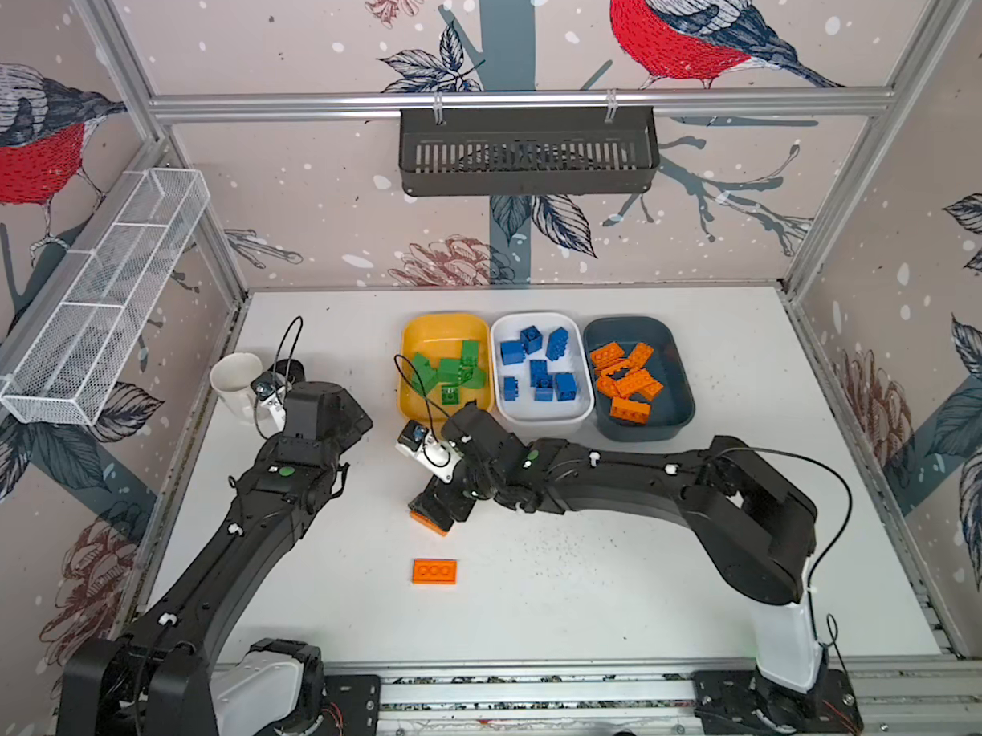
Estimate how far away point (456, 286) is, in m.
1.28
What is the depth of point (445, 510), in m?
0.79
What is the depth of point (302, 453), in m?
0.65
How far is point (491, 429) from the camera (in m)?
0.71
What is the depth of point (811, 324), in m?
1.23
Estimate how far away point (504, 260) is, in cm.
123.5
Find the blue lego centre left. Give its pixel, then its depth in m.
(512, 351), 1.128 m
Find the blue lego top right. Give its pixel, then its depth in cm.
(566, 385), 105.2 cm
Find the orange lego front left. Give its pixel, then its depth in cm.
(425, 570), 85.4 cm
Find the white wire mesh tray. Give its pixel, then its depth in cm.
(145, 225), 89.4 cm
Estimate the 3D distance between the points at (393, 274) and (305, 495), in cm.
72.3
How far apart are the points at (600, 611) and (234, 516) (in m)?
0.53
